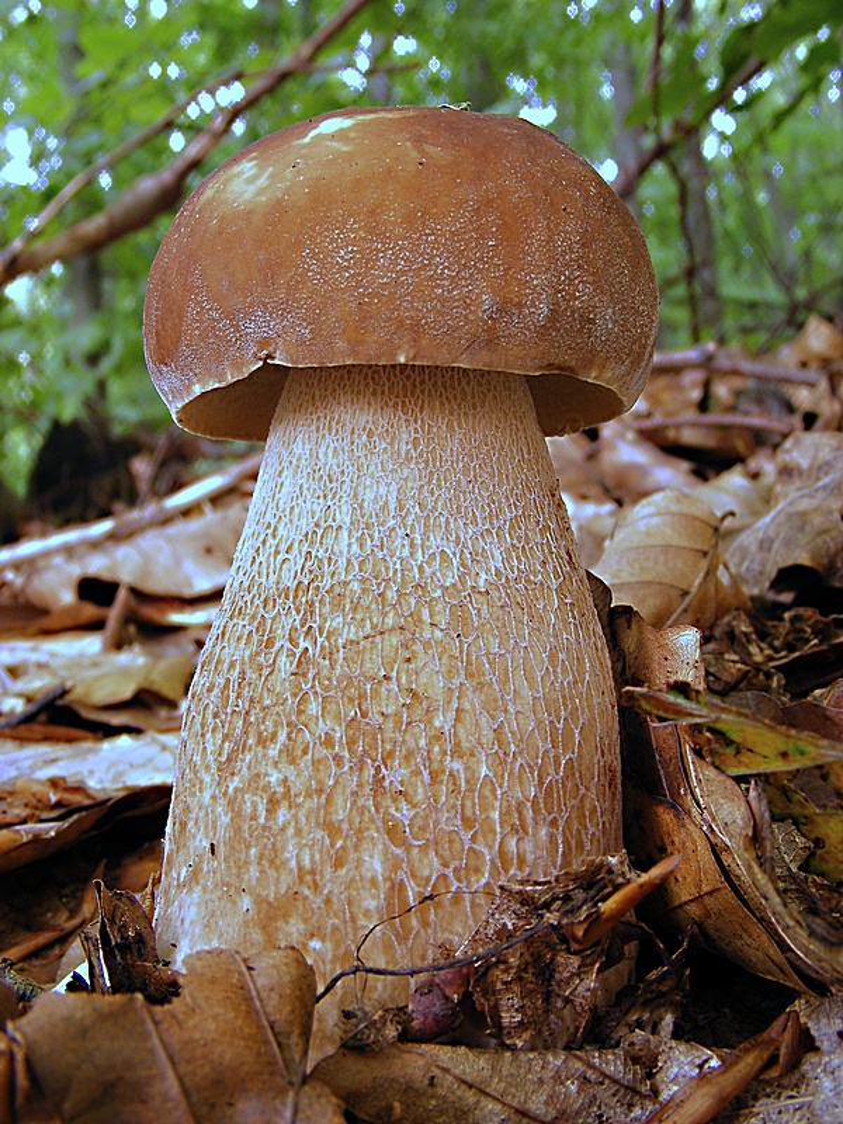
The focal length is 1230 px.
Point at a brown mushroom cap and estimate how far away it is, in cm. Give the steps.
Pixel: (401, 267)
Edge pixels: (152, 280), (645, 259)
Size in the image = sqrt((645 - 152)^2 + (280 - 259)^2) = 493 px
Real size ≈ 7.9 cm
Distance from the camera = focal length * real size / size in the image = 1230 * 7.9 / 493 = 19.7 cm
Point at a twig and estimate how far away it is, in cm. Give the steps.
Pixel: (732, 366)
Edge pixels: (654, 356), (824, 377)
Size in the image = sqrt((824 - 654)^2 + (377 - 356)^2) = 171 px
Real size ≈ 5.4 cm
Distance from the camera = focal length * real size / size in the image = 1230 * 5.4 / 171 = 38.8 cm
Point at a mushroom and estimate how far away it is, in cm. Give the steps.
Pixel: (398, 528)
Edge pixels: (370, 999), (426, 114)
Size in the image = sqrt((426 - 370)^2 + (999 - 114)^2) = 887 px
Real size ≈ 14.4 cm
Distance from the camera = focal length * real size / size in the image = 1230 * 14.4 / 887 = 20.0 cm
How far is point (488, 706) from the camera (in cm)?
20.0
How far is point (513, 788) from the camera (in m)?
0.197
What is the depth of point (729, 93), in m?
0.338
